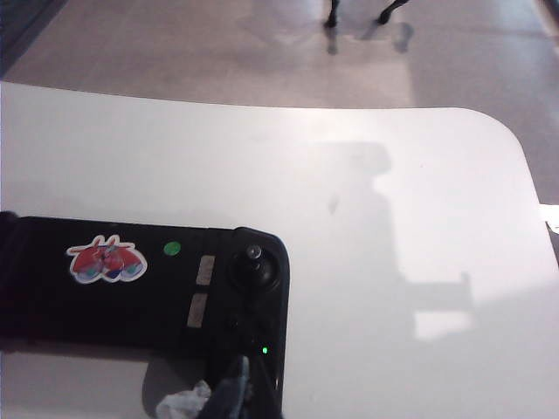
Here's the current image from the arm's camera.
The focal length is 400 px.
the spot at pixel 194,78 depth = 150 cm
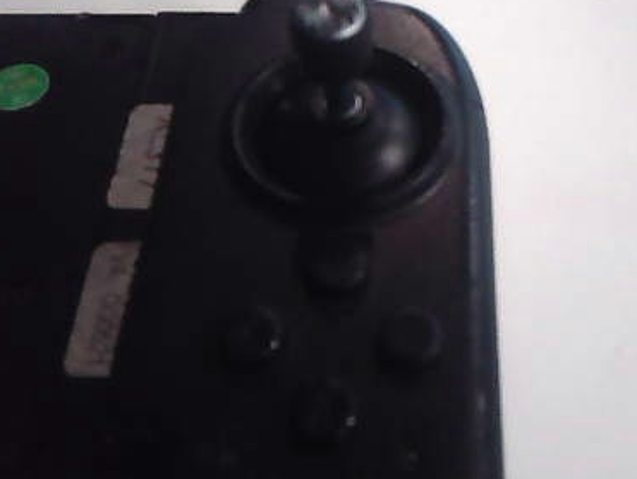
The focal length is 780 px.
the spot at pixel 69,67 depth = 13 cm
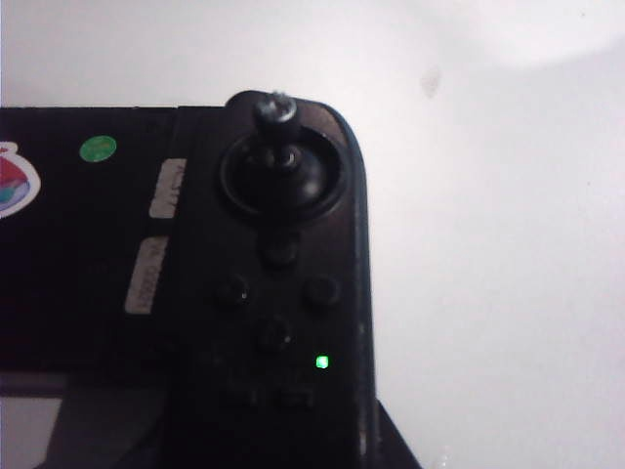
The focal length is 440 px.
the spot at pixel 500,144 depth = 16 cm
